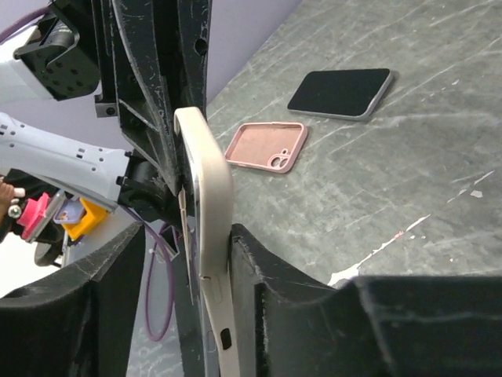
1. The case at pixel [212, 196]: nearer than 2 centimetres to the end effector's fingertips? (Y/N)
N.
